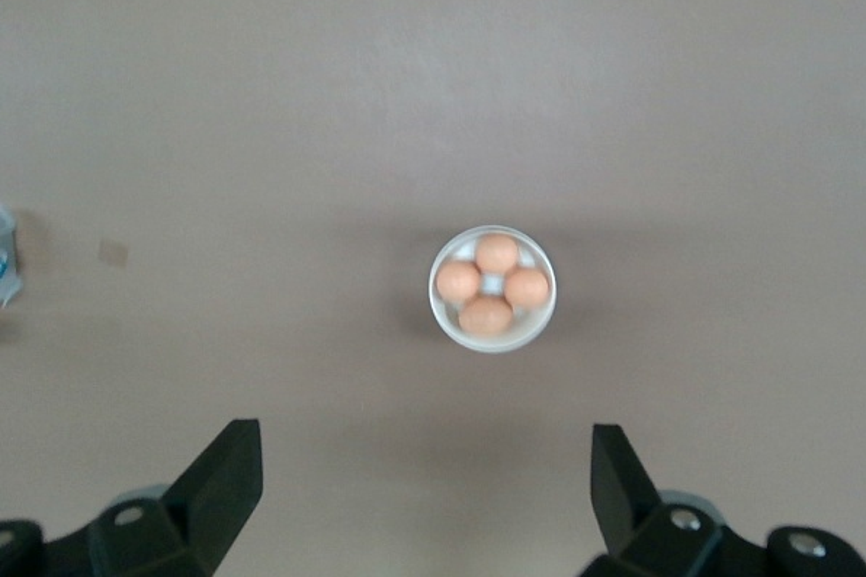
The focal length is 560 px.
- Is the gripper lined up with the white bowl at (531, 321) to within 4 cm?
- no
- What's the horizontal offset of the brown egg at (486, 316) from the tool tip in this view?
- right by 3.1 cm
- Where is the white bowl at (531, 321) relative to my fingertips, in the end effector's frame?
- right by 7.5 cm, down by 7.3 cm, forward by 37.5 cm
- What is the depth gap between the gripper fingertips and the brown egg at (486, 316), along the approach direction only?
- approx. 36.9 cm
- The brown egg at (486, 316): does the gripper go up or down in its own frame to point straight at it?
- down
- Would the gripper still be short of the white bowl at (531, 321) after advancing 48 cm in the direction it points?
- no
